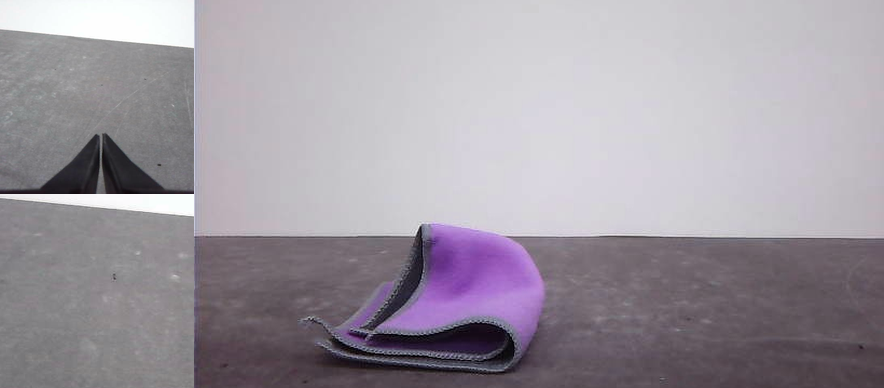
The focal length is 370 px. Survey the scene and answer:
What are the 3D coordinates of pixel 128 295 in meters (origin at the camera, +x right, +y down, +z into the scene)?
(0.035, 0.005, 0.427)

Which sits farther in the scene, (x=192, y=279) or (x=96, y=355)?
(x=192, y=279)

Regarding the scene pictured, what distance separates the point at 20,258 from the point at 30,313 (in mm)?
135

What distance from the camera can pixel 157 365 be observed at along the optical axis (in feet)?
1.039

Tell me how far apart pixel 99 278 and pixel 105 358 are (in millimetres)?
157

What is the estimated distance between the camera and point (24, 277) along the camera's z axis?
458 mm

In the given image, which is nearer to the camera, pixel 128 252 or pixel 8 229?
pixel 128 252

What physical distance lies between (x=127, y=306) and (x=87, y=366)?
4.23 inches

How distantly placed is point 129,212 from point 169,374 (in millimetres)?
459

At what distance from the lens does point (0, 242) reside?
1.798 feet

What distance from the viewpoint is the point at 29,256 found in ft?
1.672

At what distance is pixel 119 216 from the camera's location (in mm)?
686

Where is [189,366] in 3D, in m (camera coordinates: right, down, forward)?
(0.081, 0.066, 0.316)

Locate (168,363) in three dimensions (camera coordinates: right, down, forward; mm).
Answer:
(62, 64, 320)

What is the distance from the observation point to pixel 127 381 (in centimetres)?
29.9

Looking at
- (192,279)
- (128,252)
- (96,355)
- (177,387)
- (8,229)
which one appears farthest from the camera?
(8,229)

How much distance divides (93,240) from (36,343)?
0.268 metres

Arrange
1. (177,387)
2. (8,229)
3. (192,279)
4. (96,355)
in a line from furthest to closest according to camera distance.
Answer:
(8,229), (192,279), (96,355), (177,387)

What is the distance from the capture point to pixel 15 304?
0.403 m

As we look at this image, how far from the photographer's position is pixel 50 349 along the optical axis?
1.104 ft

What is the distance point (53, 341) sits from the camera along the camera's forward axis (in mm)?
348

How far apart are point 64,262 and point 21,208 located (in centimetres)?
22.6

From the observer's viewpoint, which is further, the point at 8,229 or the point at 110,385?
the point at 8,229
